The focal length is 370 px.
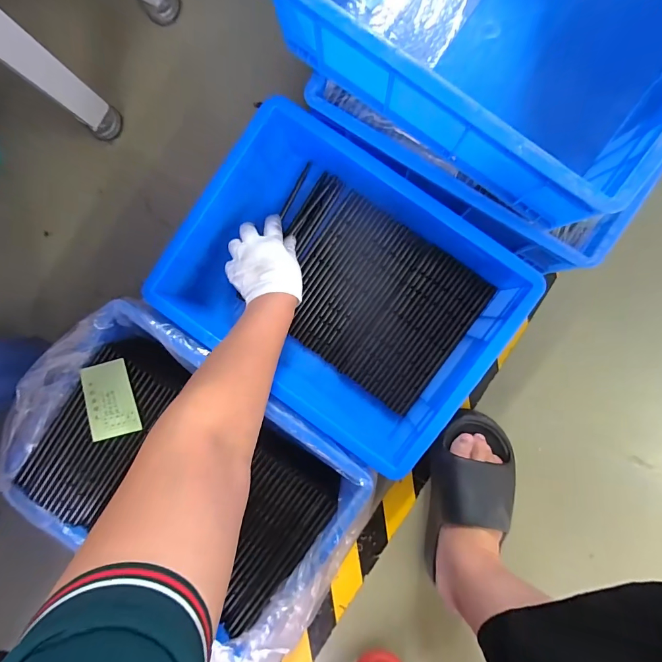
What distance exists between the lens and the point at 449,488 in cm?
48.2

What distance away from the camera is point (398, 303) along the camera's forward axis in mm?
532

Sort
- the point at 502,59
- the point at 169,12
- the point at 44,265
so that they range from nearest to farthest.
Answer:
the point at 502,59 → the point at 169,12 → the point at 44,265

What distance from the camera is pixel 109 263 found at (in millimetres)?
555

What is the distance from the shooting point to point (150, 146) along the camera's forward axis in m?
0.57

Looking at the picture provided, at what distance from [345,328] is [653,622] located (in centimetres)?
40.6

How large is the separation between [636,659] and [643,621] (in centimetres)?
2.5

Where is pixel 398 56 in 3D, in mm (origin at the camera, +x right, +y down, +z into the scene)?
(62, -251, 338)

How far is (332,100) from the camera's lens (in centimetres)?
47.9

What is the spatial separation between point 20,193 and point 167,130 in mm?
271

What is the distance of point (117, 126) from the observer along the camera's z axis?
0.55 m

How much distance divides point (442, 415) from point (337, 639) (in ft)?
1.37

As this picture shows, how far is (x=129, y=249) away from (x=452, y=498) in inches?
23.03

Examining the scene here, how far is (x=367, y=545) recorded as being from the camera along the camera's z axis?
22.43 inches

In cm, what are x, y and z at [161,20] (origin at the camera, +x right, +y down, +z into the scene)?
(-25.2, -46.2, 54.3)

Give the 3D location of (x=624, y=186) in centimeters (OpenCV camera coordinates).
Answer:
(26.3, -12.9, 33.5)

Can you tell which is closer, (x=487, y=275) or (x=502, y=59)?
(x=502, y=59)

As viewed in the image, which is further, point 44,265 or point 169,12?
point 44,265

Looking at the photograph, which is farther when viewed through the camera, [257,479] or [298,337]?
[298,337]

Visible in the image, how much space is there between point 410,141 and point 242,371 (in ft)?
1.17

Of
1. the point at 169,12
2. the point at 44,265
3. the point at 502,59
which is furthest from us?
the point at 44,265

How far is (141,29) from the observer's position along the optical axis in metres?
0.55

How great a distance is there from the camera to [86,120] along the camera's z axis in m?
0.51
